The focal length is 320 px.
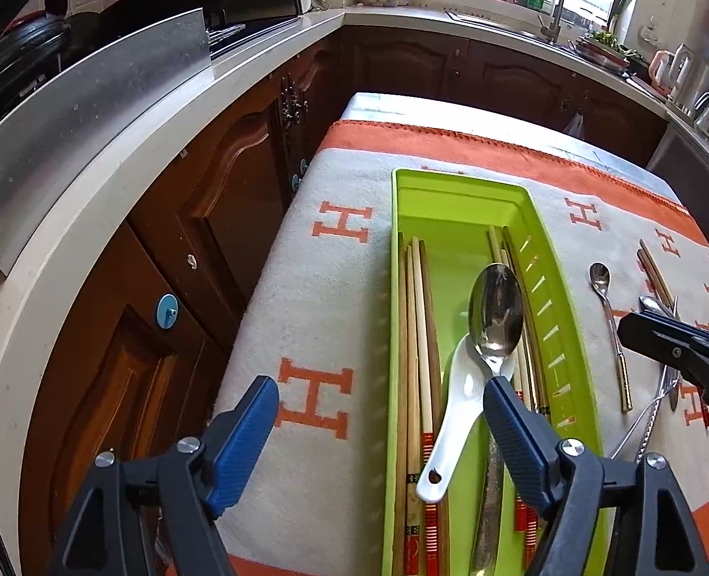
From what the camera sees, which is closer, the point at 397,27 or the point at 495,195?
the point at 495,195

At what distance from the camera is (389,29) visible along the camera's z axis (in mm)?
654

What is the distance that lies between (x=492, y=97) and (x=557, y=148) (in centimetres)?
51.2

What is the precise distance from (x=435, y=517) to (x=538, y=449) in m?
0.108

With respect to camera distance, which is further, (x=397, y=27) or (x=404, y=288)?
(x=397, y=27)

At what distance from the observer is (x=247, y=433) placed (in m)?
0.087

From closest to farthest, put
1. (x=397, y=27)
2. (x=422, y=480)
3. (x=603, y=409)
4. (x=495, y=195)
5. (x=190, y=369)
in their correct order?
1. (x=422, y=480)
2. (x=603, y=409)
3. (x=495, y=195)
4. (x=190, y=369)
5. (x=397, y=27)

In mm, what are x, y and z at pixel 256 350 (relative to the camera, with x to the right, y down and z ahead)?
(-65, 40, 200)

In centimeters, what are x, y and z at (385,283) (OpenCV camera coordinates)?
(2.2, -0.3, 23.0)

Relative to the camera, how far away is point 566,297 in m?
0.170

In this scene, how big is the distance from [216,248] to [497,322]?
0.351 metres

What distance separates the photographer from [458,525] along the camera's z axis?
134mm

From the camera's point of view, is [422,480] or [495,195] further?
[495,195]

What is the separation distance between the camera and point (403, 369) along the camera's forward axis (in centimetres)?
18.5

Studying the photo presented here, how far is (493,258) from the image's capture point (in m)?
0.243

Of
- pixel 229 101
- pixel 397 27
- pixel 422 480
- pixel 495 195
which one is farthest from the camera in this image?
pixel 397 27

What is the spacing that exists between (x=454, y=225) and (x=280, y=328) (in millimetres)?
168

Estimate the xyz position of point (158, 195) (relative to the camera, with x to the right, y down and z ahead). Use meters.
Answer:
(-0.186, -0.088, 0.252)

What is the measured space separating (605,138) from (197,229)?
1.155 metres

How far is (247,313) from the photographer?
22.1cm

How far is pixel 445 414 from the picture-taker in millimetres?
165

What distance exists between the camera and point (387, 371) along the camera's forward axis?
192 millimetres

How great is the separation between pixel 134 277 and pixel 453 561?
0.321 meters
